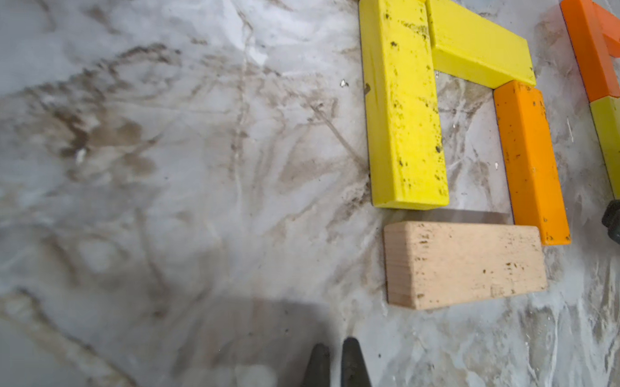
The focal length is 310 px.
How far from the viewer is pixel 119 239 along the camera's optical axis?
0.267 feet

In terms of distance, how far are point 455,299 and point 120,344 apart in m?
0.11

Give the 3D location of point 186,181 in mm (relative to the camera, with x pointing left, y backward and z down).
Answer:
(36, -91, -3)

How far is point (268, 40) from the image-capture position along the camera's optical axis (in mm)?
112

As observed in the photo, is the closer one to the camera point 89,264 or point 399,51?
point 89,264

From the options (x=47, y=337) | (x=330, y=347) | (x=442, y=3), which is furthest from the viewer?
(x=442, y=3)

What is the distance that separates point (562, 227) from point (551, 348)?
2.39 inches

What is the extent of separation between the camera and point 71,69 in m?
0.08

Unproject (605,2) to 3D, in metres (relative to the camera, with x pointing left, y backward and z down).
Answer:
(-0.336, -0.327, -0.204)

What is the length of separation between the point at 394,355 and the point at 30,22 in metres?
0.14

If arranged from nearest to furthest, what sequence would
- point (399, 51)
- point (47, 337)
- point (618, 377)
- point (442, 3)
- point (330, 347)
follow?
1. point (47, 337)
2. point (330, 347)
3. point (399, 51)
4. point (442, 3)
5. point (618, 377)

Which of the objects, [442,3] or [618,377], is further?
[618,377]

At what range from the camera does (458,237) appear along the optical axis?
4.72 inches

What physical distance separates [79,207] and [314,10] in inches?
4.12

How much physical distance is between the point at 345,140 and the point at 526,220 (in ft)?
0.37

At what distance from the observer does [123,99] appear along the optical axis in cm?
8.7

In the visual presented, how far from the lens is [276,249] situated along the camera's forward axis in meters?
0.10

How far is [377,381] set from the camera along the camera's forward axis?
10.8 centimetres

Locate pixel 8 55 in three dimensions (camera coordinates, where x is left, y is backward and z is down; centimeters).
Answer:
(7.3, -7.8, -3.2)

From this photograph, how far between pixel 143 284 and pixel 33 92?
0.05 m

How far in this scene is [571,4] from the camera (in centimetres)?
25.1

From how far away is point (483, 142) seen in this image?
16.4 centimetres

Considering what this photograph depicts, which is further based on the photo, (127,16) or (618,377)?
(618,377)
